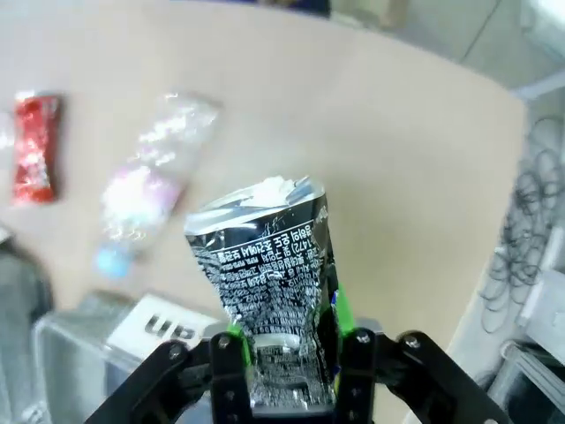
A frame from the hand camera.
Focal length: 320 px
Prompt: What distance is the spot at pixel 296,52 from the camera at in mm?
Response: approx. 253 millimetres

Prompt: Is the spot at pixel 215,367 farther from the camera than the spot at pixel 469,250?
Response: no

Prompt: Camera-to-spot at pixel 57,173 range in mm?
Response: approx. 294 millimetres

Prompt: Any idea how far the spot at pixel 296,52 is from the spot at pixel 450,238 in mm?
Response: approx. 213 millimetres

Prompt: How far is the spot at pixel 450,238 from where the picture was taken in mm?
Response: approx. 261 millimetres

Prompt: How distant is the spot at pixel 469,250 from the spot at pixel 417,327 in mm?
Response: approx. 87 millimetres

